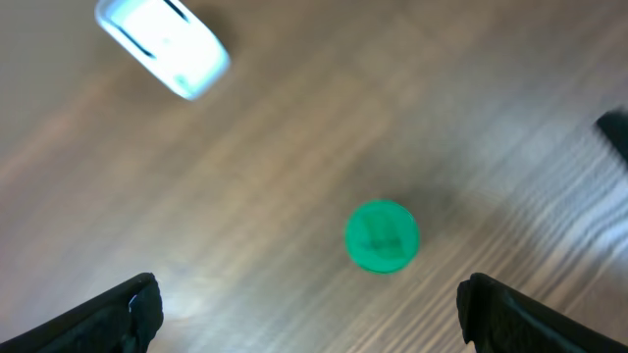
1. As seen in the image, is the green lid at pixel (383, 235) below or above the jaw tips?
above
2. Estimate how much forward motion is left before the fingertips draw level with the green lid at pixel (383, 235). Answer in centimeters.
roughly 13.0 centimeters
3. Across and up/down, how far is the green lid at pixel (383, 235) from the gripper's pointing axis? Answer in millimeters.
right: 53 millimeters / down: 77 millimeters
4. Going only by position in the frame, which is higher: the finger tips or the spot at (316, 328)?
the finger tips
